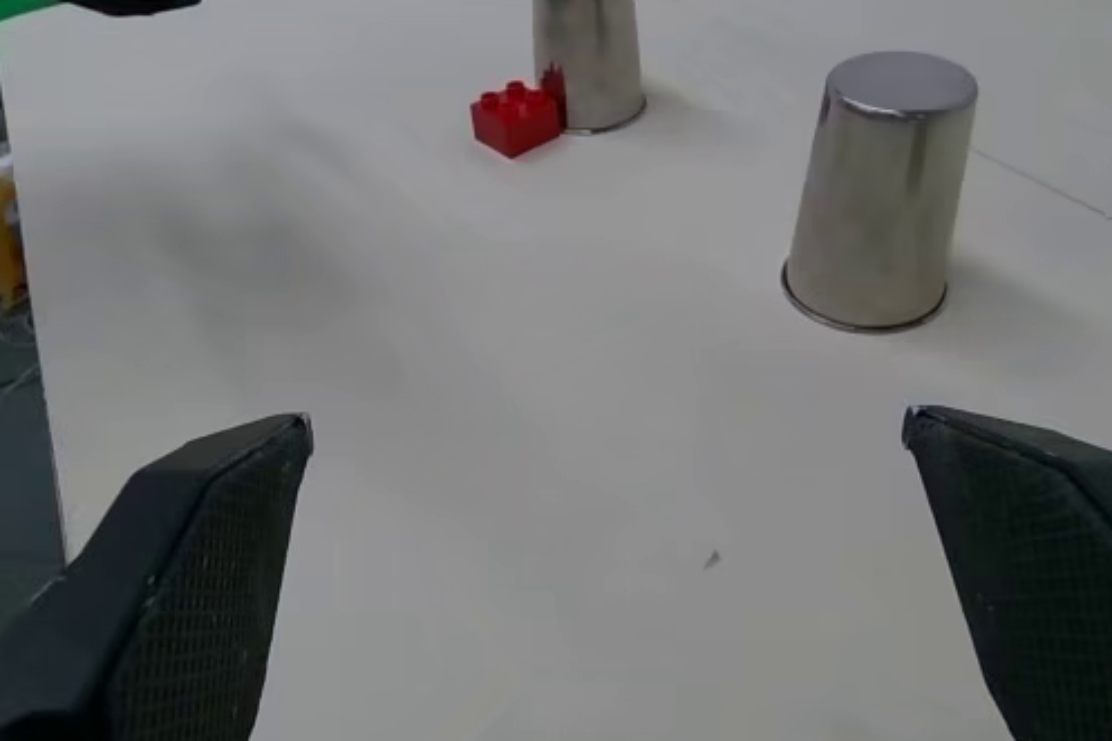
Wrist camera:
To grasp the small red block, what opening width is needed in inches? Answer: 1.1 in.
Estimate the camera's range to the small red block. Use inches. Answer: 15.9 in.
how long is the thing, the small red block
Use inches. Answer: 1.6 in.
